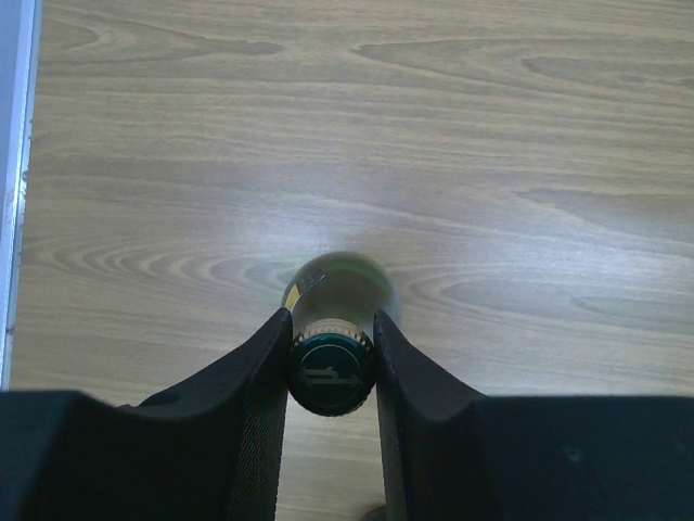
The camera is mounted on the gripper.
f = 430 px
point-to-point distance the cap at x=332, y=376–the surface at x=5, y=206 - 34.8 centimeters
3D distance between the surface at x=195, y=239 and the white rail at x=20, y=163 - 14.5 centimeters
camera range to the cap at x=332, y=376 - 8.8 centimeters
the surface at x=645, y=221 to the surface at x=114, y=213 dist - 38.9 centimeters
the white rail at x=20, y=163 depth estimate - 31.3 centimeters
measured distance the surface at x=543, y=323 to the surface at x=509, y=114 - 15.4 centimeters
